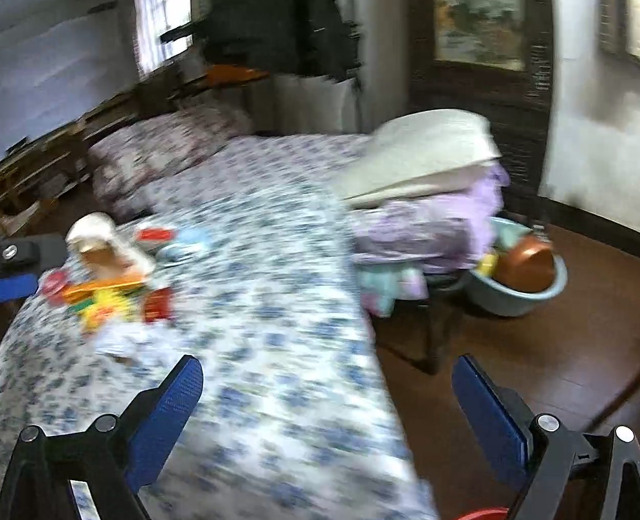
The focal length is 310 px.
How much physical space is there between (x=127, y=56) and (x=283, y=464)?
12.654 ft

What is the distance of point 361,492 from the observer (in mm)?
143

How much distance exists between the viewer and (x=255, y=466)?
161 millimetres

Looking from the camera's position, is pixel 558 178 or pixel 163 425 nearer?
pixel 163 425

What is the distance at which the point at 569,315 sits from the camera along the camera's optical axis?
0.786 meters

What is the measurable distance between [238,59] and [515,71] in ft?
3.252

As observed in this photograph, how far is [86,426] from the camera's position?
0.179 m

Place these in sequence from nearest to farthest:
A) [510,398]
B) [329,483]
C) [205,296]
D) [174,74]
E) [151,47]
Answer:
[510,398], [329,483], [205,296], [174,74], [151,47]

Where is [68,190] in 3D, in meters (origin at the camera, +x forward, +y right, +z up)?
(2.492, -2.685, 0.763)

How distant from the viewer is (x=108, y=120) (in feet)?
8.663

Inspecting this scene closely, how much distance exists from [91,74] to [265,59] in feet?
9.092

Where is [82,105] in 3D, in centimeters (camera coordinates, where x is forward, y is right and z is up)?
(224.4, -246.0, 161.9)

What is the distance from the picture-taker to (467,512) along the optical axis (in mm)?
432

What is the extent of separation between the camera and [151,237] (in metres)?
0.301

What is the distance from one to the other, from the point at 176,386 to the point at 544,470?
0.104 metres

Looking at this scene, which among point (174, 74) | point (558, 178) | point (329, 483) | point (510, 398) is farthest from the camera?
point (174, 74)

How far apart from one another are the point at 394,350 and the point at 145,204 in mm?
1042

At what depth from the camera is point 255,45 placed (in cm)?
90.4

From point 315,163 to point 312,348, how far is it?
3.246 feet

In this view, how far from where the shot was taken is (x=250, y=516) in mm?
134

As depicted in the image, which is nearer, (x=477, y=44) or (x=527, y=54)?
(x=527, y=54)

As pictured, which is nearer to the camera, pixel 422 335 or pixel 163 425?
pixel 163 425

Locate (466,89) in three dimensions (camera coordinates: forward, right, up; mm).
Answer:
(958, 540, 643)
